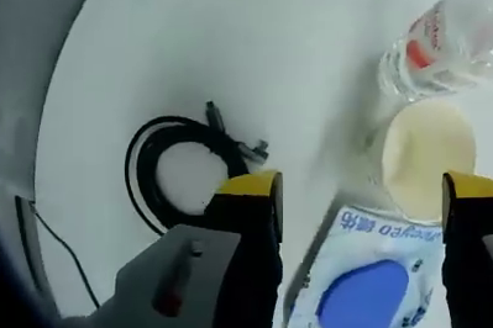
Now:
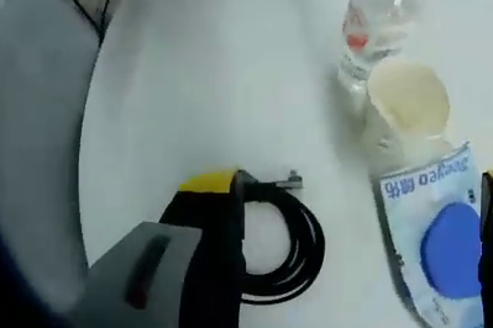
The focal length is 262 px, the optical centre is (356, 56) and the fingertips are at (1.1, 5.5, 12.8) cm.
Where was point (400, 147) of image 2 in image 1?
[385, 194]
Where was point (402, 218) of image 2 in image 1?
[337, 249]
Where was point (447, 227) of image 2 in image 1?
[373, 278]
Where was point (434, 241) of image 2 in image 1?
[351, 282]
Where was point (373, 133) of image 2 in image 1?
[367, 166]
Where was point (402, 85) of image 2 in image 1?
[432, 138]
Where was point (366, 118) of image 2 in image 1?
[373, 140]
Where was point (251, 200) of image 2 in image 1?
[195, 141]
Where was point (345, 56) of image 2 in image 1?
[397, 54]
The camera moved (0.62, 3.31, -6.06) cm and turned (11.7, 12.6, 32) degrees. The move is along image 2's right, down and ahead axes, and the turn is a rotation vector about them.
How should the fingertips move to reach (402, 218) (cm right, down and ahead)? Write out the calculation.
In image 1: (337, 249)
Lens distortion: too large to triangulate
Depth by eye ≈ 19.6 cm
Right of the camera ≈ 4.0 cm
Down from the camera ≈ 14.3 cm
Offset = (right, down, depth) - fingertips = (4.0, 14.3, 19.6) - (1.1, 5.5, 12.8) = (2.9, 8.8, 6.8) cm
Is that point where the fingertips would close? no
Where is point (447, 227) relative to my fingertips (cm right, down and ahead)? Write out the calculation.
In image 1: (373, 278)
Lens distortion: too large to triangulate
Depth by eye ≈ 19.3 cm
Right of the camera ≈ 8.4 cm
Down from the camera ≈ 15.8 cm
Offset = (right, down, depth) - fingertips = (8.4, 15.8, 19.3) - (1.1, 5.5, 12.8) = (7.3, 10.3, 6.5) cm
Is that point where the fingertips would close? no
